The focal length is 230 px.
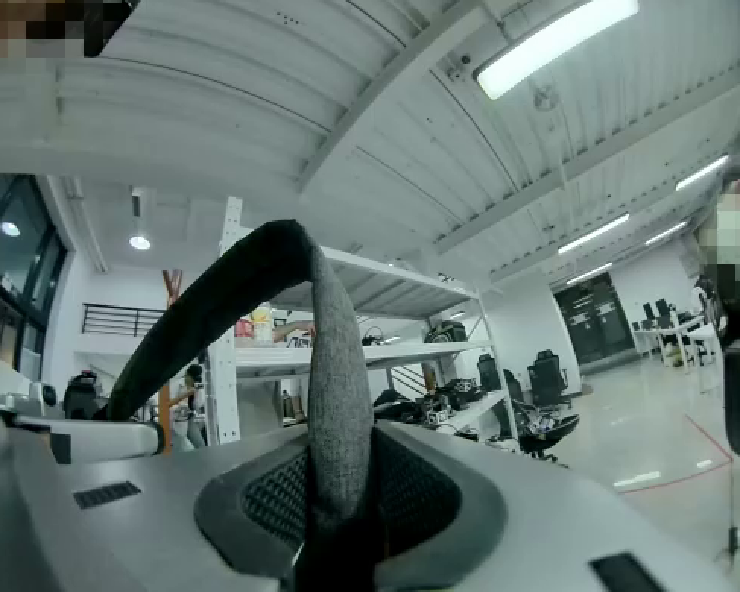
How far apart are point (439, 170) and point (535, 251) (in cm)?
305.9

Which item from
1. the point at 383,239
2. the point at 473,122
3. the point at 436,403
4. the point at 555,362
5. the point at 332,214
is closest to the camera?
the point at 436,403

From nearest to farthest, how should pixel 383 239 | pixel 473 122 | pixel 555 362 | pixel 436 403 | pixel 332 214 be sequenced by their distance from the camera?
pixel 436 403
pixel 473 122
pixel 332 214
pixel 383 239
pixel 555 362

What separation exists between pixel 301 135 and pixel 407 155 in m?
0.855

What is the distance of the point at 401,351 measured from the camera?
1.076 meters

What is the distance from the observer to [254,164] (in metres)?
1.436

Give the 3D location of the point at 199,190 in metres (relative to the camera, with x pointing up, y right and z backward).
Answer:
(0.716, -1.124, -1.240)

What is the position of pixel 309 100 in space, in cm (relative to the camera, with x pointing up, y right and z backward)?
(122.1, -36.4, -116.2)

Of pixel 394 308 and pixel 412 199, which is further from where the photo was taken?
pixel 412 199

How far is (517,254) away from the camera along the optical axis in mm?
3764

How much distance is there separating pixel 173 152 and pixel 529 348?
6095 mm

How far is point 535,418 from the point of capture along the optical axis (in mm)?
1856

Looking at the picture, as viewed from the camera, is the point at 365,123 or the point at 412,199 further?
the point at 412,199

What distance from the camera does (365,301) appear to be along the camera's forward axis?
1.583 meters

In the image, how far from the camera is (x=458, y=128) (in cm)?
152.2

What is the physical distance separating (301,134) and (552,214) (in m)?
3.337

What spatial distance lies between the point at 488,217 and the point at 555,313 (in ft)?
10.586

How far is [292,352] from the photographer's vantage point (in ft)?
2.200

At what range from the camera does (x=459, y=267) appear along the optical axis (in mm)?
3583

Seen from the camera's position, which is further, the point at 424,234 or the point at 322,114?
the point at 424,234

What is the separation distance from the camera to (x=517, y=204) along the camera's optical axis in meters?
2.327

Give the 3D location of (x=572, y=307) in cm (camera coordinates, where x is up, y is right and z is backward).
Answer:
(-23.1, 470.0, -440.8)

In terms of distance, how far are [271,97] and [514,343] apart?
565.4 cm
